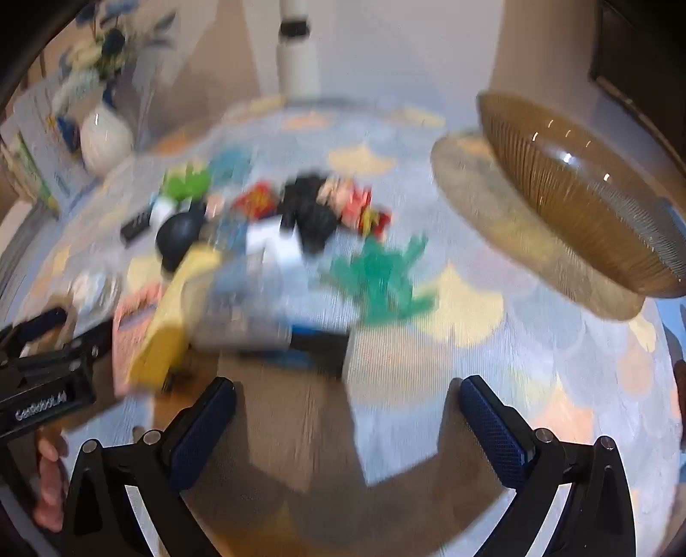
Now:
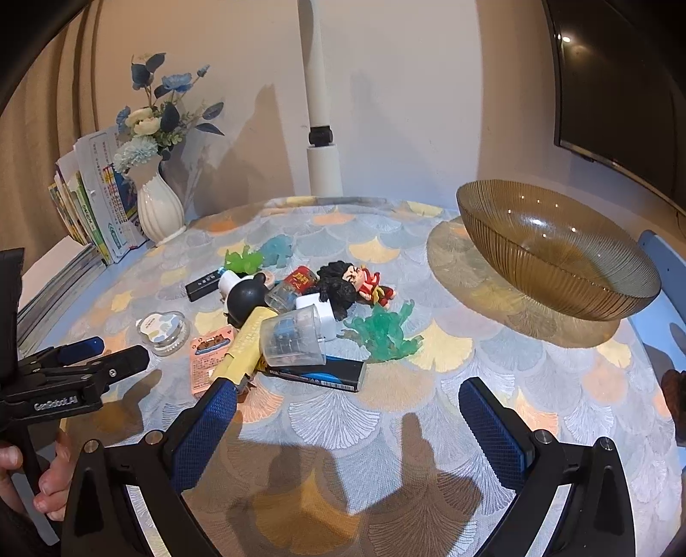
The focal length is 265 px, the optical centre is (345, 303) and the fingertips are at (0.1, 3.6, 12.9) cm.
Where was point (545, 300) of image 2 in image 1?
[580, 249]
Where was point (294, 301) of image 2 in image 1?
[244, 237]
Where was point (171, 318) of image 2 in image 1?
[98, 278]
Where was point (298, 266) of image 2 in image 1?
[257, 181]
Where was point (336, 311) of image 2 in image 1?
[307, 246]
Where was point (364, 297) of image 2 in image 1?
[349, 226]
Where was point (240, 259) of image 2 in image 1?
[181, 184]
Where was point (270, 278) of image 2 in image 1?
[216, 204]
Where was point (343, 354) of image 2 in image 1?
[318, 320]
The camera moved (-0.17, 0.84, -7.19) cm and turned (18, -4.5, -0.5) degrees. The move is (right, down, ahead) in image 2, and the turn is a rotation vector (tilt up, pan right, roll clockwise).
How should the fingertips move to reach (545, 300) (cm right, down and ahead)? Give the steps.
Match in image 1: (580, 249)
Lens distortion: too large to triangulate
Depth ≈ 17.6 cm
Right of the camera ≈ 16.7 cm
Down from the camera ≈ -0.2 cm
Offset = (right, down, depth) − fingertips = (16.7, -0.2, 17.6) − (0.1, 3.6, 12.9) = (16.6, -3.8, 4.7) cm
Is that point where the fingertips would close? no
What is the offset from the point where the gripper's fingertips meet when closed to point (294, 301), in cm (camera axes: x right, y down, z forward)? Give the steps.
Match in image 1: (244, 237)
Lens distortion: too large to triangulate
Depth ≈ 21.0 cm
Right of the camera = (x − centre x) × depth / focal length = (294 − 345) × 21.0 / 265 = -4.0 cm
Down from the camera = (y − centre y) × depth / focal length = (301 − 303) × 21.0 / 265 = -0.2 cm
Offset = (right, down, depth) − fingertips = (-4.0, -0.2, 21.0) − (0.1, 3.6, 12.9) = (-4.1, -3.8, 8.1) cm
Is that point where the fingertips would close? no
